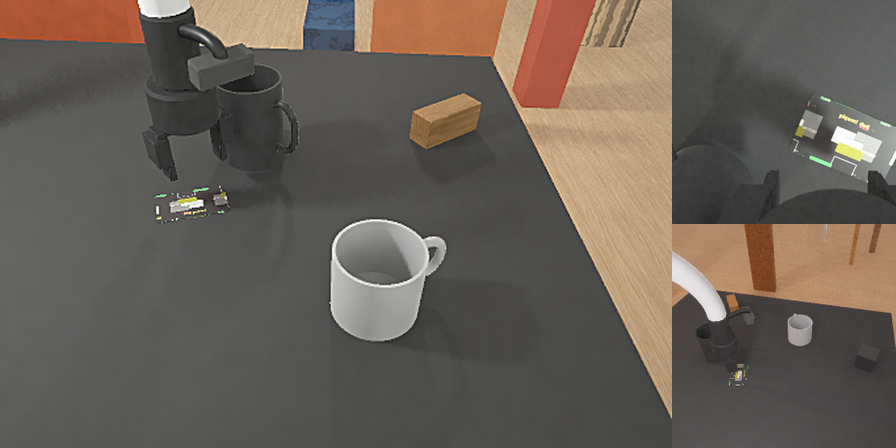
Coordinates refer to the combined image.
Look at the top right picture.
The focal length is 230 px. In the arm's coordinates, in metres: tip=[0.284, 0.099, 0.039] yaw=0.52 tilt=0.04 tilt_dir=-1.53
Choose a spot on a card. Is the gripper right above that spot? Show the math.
Card: at (846, 138)
Spot straight below the gripper: (821, 161)
Offset right in the picture ≈ 0.021 m
Offset up in the picture ≈ 0.020 m
Picture right, in the arm's axes = (cos(yaw), sin(yaw)) = (cos(0.52), sin(0.52)) = (0.868, 0.497)
Picture up, in the arm's axes = (-sin(yaw), cos(yaw)) = (-0.497, 0.868)
Move = offset right · picture right + offset up · picture up = 0.021 · (0.868, 0.497) + 0.020 · (-0.497, 0.868) = (0.008, 0.028) m
New position = tip + move = (0.284, 0.099) + (0.008, 0.028) = (0.292, 0.127) m
Length of the move = √(0.008² + 0.028²) = 0.029 m
Lined up (within 0.02 m)? 0.029 ≥ 0.02, so no
